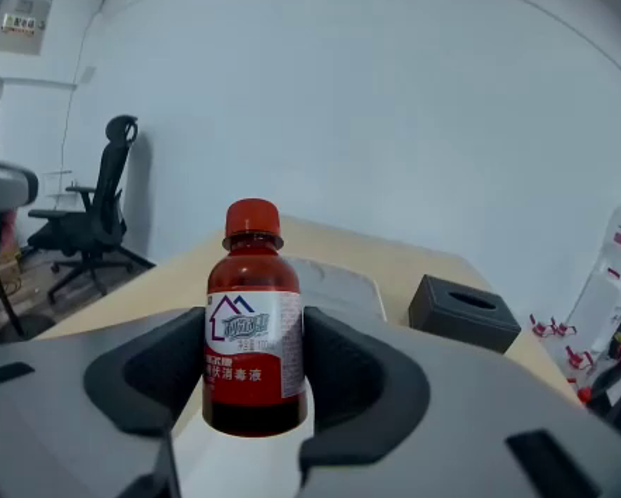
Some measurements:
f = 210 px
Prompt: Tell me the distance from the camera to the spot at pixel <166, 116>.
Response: 35.7 in

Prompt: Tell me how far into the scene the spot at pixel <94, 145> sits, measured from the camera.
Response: 40.7 in

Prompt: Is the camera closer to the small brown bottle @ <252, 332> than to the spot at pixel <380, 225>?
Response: yes

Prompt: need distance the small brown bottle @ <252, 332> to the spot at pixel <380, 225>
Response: 39.2 in

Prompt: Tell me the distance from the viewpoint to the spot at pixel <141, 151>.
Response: 40.2 in

